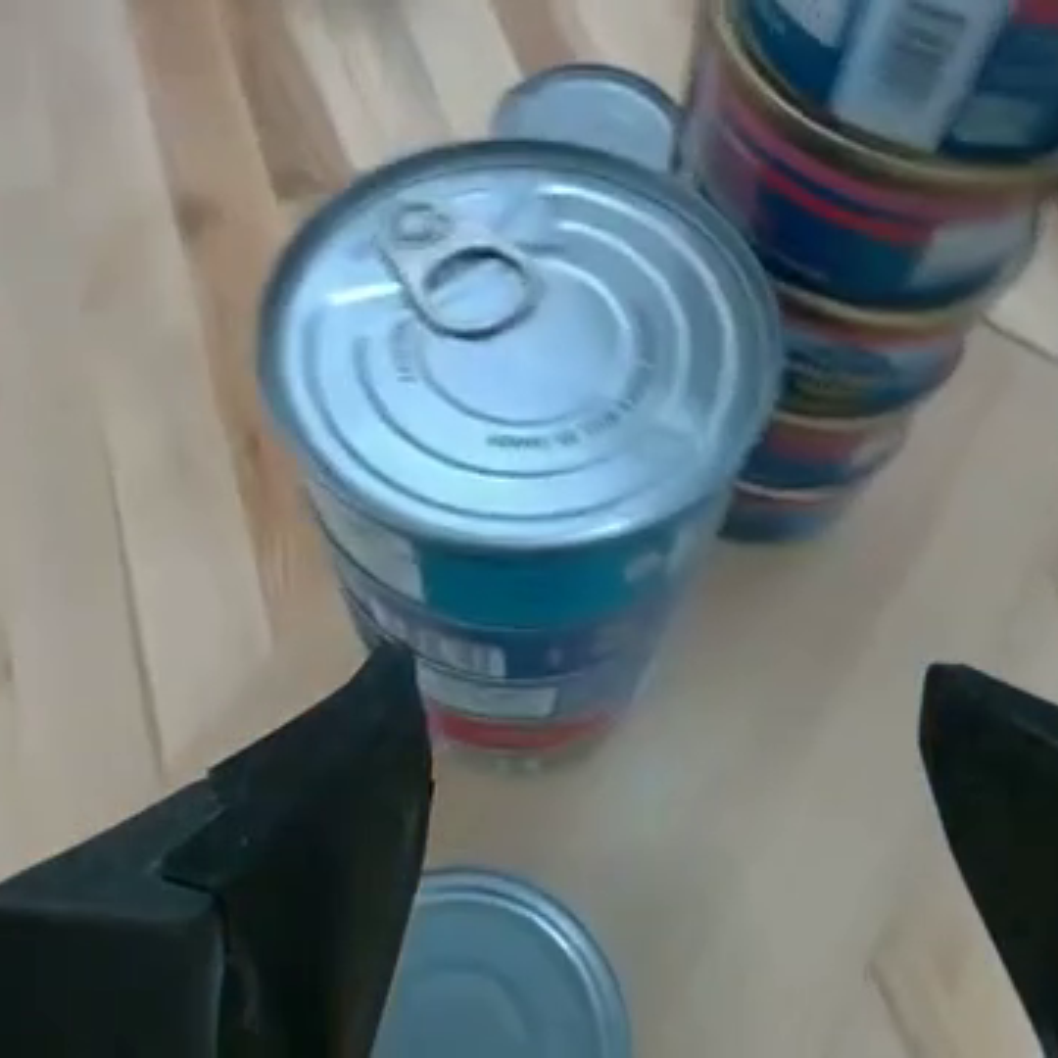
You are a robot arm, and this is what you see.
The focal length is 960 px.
Operator: Width of the blue-labelled tin at pixel x=521, y=333 please. A rough figure will do. Spell it out.
Robot: Eight centimetres.
Operator: How distant is the tuna tin at pixel x=889, y=233 from the blue-labelled tin at pixel x=521, y=333? A rough figure will do. Spell it out.
Robot: Eight centimetres.
